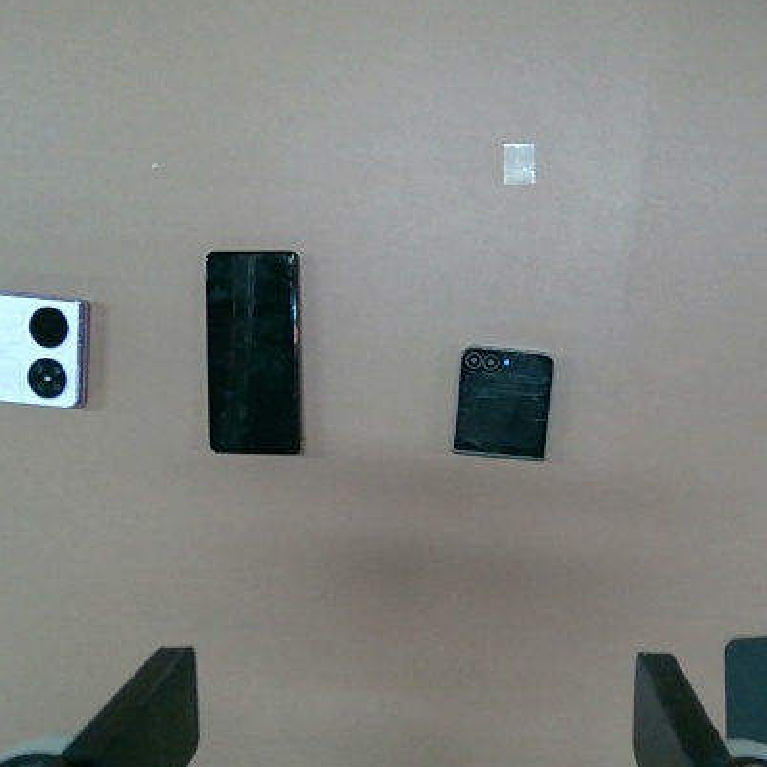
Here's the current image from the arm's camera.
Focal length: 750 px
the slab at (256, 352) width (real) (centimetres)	7.3
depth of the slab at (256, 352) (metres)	0.576
